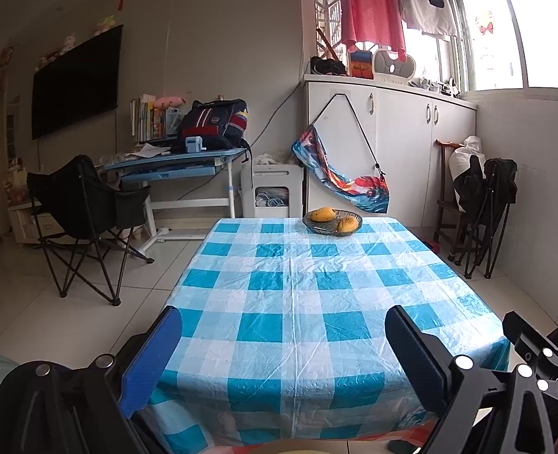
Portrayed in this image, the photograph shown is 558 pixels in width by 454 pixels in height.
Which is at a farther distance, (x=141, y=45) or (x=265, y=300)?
(x=141, y=45)

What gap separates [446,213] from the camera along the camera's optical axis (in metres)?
1.409

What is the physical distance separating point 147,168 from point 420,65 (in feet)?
6.681

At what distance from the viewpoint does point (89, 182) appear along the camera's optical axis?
0.775 meters

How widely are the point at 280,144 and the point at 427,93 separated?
1.023 metres

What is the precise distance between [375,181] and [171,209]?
136.1 cm

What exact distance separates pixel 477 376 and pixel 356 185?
141.2 centimetres

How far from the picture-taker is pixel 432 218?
4.895ft

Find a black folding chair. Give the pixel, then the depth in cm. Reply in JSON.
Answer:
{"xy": [78, 216], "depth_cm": 81.3}

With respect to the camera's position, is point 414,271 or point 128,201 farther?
point 128,201

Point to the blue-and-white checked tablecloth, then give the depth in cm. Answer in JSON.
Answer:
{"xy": [296, 299], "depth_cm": 35.7}

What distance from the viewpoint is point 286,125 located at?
153.6 centimetres

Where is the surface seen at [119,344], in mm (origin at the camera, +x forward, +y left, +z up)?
(732, 596, -427)

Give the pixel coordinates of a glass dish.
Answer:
[332, 222]

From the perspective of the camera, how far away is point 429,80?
1357 mm

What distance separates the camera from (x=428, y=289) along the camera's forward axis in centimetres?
34.9

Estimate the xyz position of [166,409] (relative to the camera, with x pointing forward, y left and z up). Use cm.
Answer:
(22.0, 13.4, -21.3)

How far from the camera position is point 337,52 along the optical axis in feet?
5.036

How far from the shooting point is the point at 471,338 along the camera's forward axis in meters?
0.233

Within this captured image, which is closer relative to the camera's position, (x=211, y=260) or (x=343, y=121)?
(x=211, y=260)
